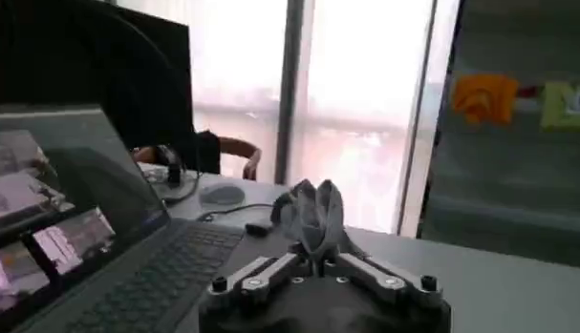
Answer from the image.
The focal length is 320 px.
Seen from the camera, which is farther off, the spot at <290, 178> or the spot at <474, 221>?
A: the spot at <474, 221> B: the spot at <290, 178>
B: the spot at <290, 178>
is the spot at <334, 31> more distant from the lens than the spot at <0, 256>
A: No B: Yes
B: Yes
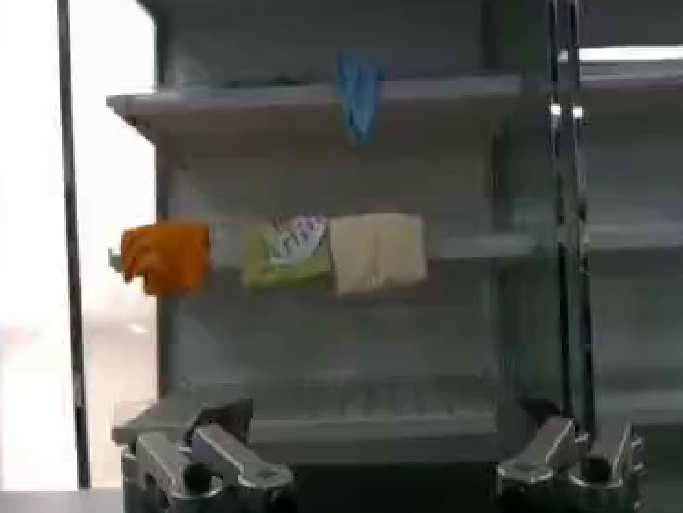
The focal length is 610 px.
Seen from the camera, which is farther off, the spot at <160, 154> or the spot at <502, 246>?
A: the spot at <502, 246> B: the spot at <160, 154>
B: the spot at <160, 154>
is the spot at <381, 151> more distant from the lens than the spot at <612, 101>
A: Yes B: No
A: Yes
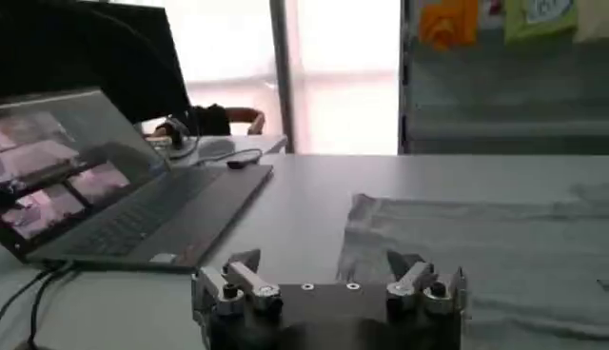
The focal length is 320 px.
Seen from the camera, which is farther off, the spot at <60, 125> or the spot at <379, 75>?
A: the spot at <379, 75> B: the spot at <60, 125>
A: the spot at <379, 75>
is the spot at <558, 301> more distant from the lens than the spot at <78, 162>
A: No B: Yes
A: No
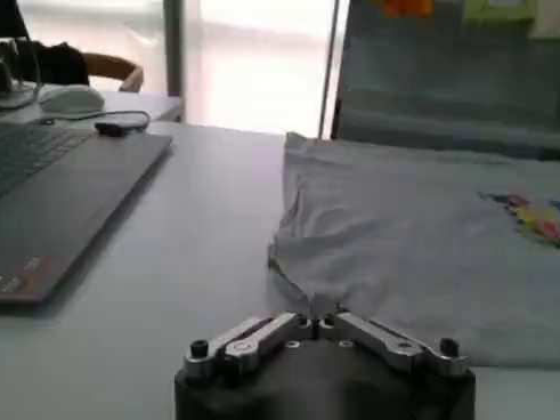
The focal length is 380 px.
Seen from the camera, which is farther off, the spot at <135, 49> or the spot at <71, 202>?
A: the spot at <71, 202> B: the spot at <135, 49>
B: the spot at <135, 49>
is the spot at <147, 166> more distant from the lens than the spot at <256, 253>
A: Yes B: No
A: Yes
